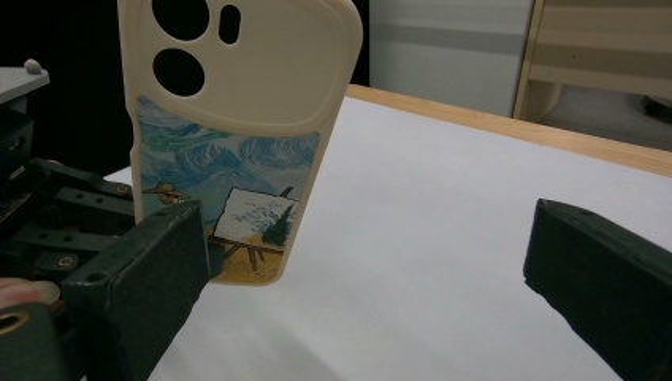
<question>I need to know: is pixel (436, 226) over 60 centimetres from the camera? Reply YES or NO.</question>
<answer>NO</answer>
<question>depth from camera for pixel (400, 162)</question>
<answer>40.6 centimetres</answer>
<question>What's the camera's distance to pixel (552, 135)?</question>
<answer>45.6 centimetres</answer>
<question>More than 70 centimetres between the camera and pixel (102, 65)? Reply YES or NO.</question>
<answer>YES</answer>
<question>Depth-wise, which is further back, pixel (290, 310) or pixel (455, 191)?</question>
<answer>Pixel (455, 191)</answer>
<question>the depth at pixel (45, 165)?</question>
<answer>18.4 centimetres</answer>
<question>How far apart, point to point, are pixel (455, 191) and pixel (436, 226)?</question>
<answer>5.8 centimetres</answer>
